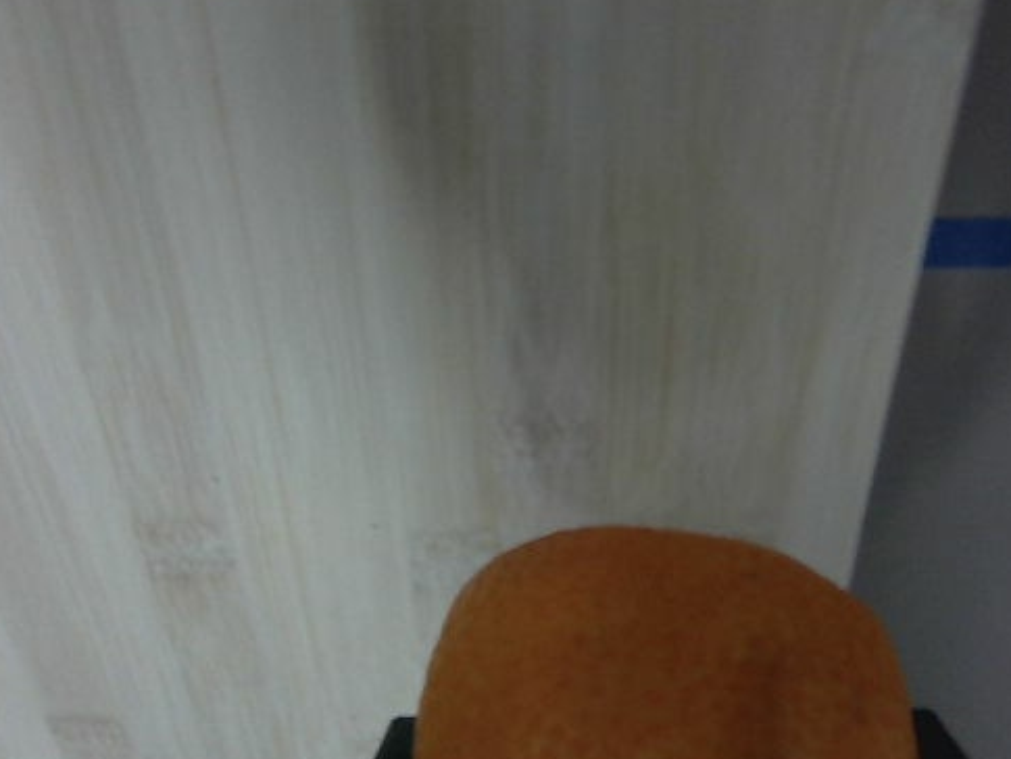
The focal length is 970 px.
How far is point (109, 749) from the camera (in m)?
0.244
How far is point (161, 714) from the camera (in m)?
0.235
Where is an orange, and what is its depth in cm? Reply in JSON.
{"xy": [663, 720], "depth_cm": 12.2}
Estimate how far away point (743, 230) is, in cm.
16.1
